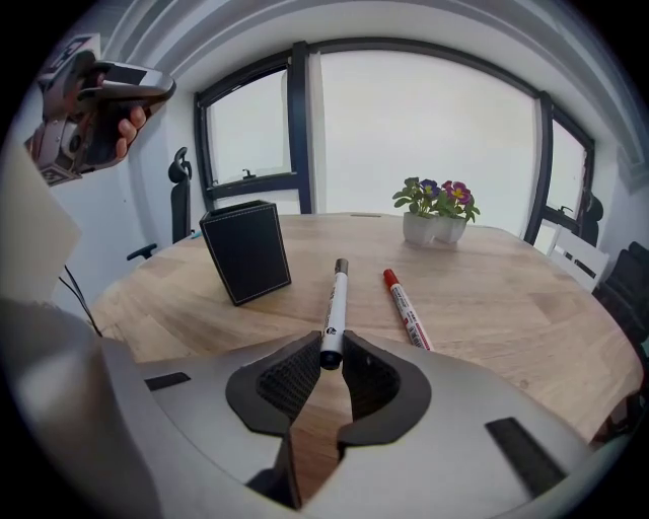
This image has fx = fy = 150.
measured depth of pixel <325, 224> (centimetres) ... 48.8
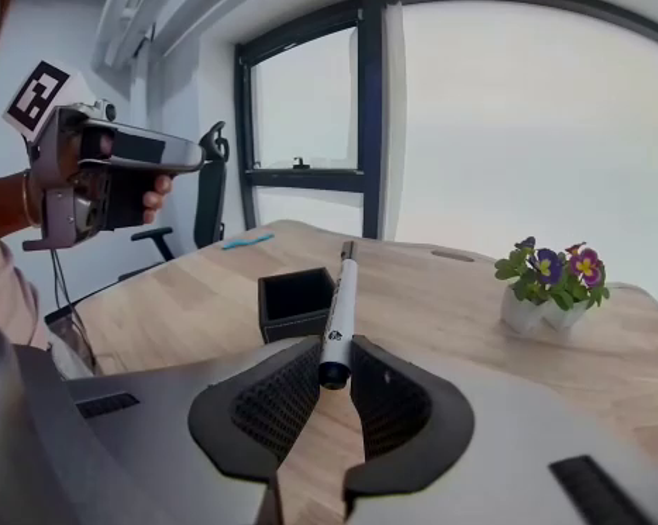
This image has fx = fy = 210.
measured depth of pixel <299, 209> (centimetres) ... 121.0
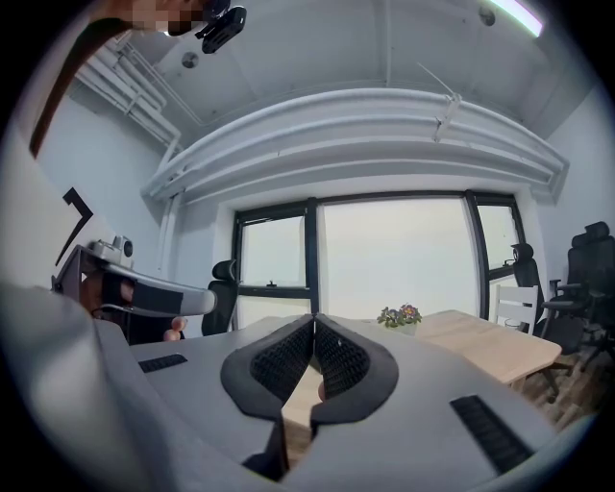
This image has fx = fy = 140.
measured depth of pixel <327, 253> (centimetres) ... 134.2
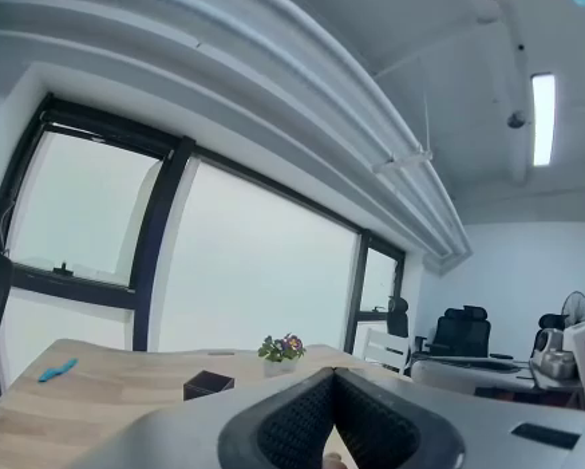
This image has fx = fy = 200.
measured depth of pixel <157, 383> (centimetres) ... 45.9
